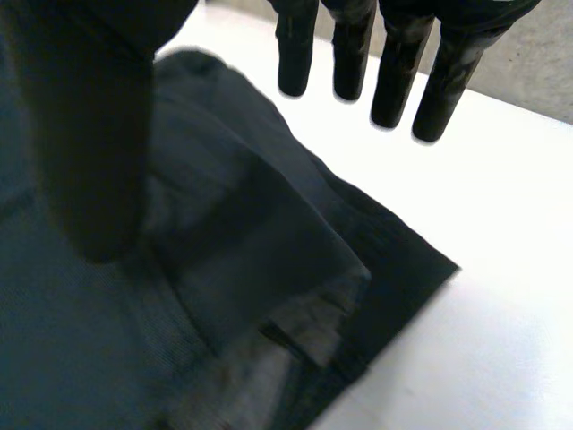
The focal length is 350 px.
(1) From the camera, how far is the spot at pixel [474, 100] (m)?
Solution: 0.521 metres, roughly.
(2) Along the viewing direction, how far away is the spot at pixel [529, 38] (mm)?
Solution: Roughly 494 millimetres from the viewpoint.
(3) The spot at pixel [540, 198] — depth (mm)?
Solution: It's roughly 338 millimetres from the lens.
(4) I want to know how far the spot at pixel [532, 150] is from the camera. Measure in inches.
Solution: Roughly 16.3 inches from the viewpoint.
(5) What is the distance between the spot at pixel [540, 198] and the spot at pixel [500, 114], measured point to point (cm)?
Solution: I get 20.4 centimetres.
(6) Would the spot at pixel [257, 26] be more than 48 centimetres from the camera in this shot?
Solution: Yes
